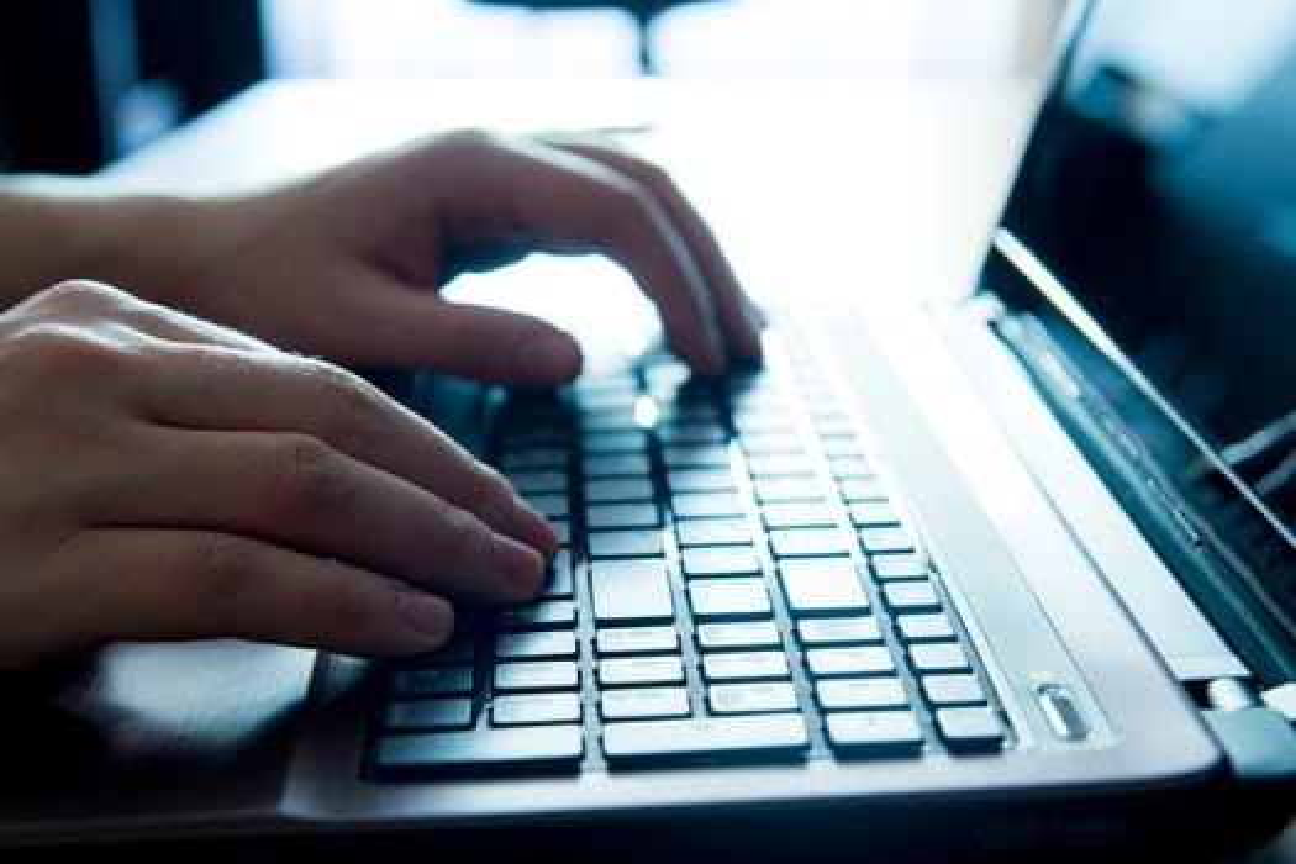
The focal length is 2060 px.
Q1. what is distance of the laptop keyboard at <694, 593> to the camera
Measure in centimeters. Round it. Digits only.
A1. 40

Q2. what is distance of the keyboard key at <482, 749> to the camera
Measure in centimeters. Round it. Digits only.
A2. 35

Q3. what is distance of the spot at <1270, 554> to the camera
Measure in centimeters. Round it. Digits only.
A3. 40

Q4. what is distance of the spot at <652, 741> to the camera
Measure in centimeters. Round it. Digits only.
A4. 35

Q5. what is distance of the spot at <181, 292> to the camera
Measure in centimeters. Round it. Digits only.
A5. 50

Q6. what is distance of the spot at <169, 492> to the camera
Measure in centimeters. Round it. Digits only.
A6. 37

